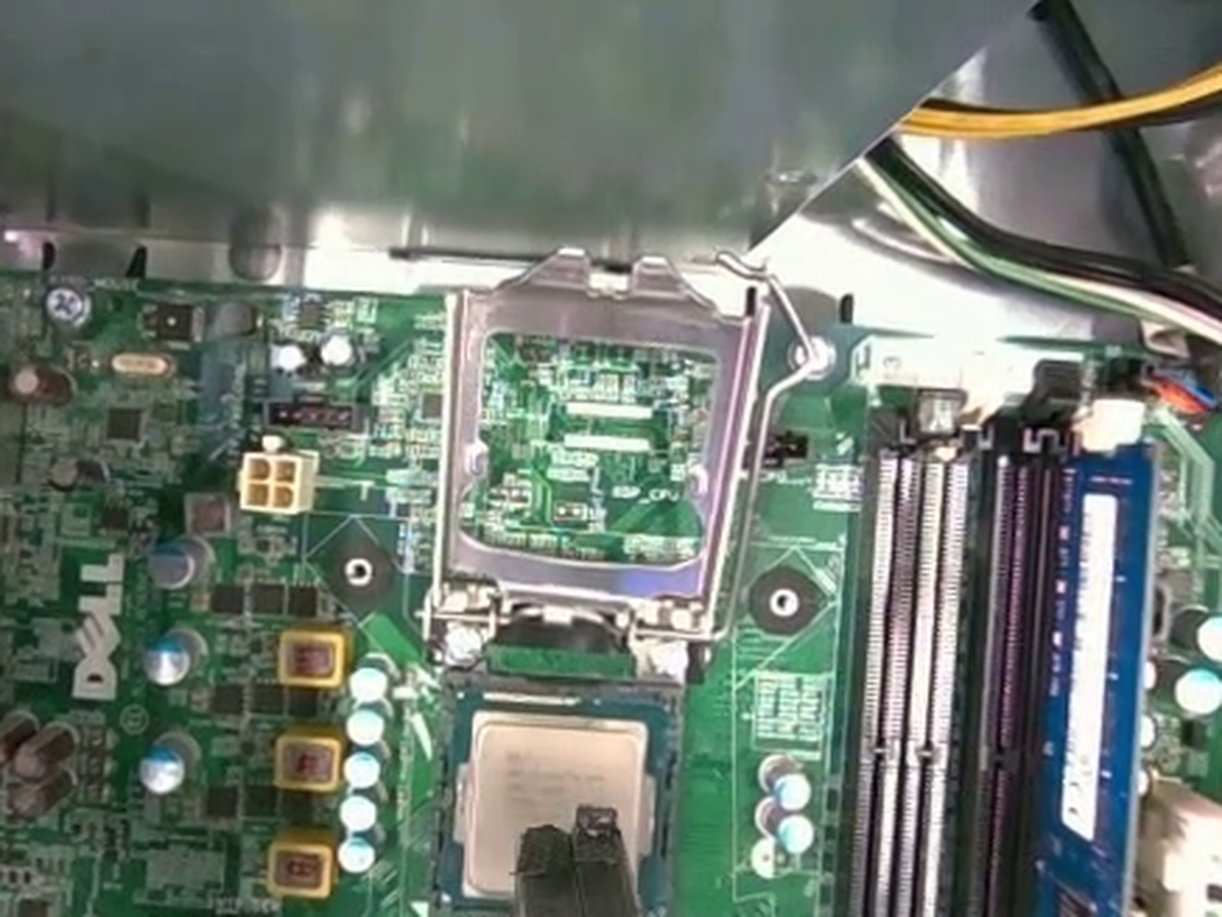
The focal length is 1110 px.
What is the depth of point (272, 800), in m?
0.196
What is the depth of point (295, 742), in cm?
18.9
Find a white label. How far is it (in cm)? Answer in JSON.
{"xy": [1089, 655], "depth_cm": 17.3}
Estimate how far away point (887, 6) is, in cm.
7.8
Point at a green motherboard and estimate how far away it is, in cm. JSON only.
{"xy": [213, 535], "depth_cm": 19.3}
